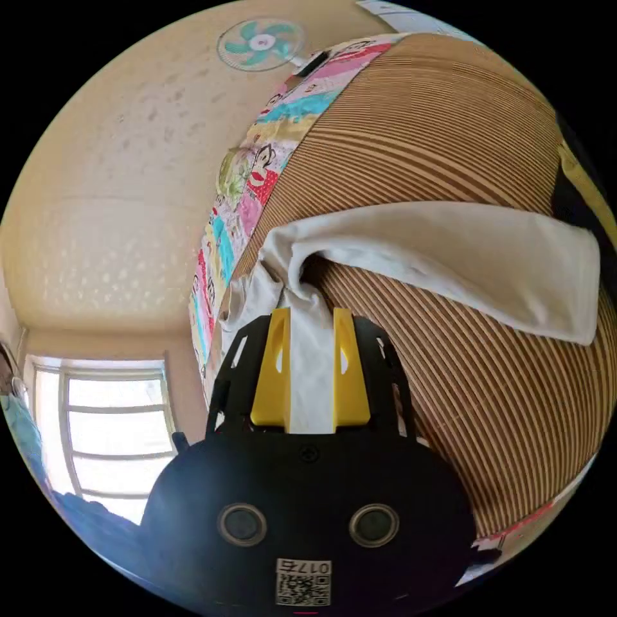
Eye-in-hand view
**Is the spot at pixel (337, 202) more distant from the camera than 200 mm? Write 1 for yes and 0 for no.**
1

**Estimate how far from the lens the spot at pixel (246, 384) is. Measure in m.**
Roughly 0.071 m.

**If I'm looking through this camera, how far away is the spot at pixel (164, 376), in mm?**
1784 mm, roughly.

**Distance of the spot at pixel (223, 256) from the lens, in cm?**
About 93.2 cm from the camera.

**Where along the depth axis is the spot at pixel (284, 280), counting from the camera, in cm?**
About 40.6 cm from the camera.

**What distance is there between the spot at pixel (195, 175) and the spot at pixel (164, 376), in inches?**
Best guess: 86.9 in.

